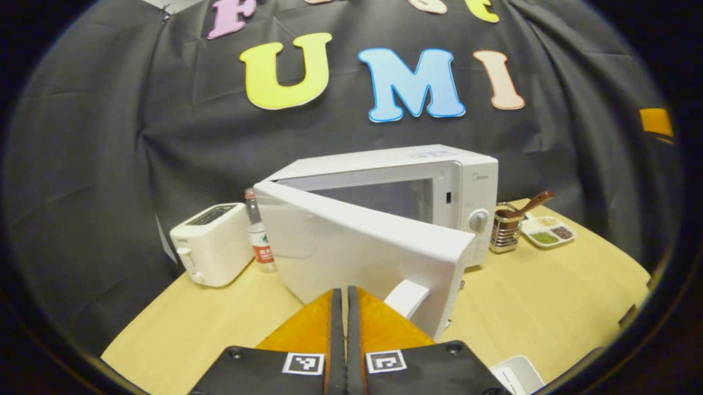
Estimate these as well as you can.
Distance of the spot at pixel (246, 167) from camera < 100 cm? Write 1 for yes and 0 for no.
=> 1
depth of the spot at pixel (505, 60)
=> roughly 64.8 cm
Give me the range from the camera to the spot at pixel (308, 198).
=> roughly 24.4 cm
How far into the scene is the spot at pixel (413, 121), counting from the camera?
=> roughly 71.7 cm
